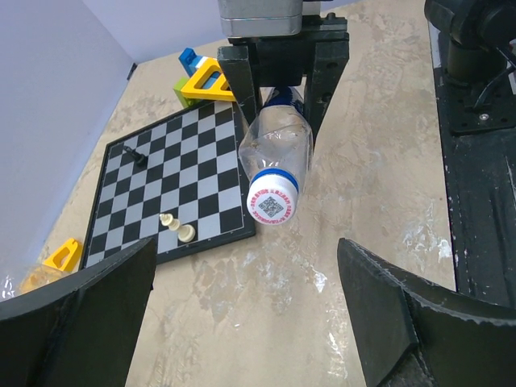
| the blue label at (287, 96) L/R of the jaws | Right. |
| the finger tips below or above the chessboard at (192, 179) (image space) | Below. |
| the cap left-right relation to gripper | Right. |
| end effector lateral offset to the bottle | 1.8cm right. |
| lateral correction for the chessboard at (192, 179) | 10.5cm left. |
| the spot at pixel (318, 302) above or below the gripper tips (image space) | Below. |
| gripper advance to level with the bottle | 8.3cm. |
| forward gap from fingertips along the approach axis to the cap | 4.1cm. |
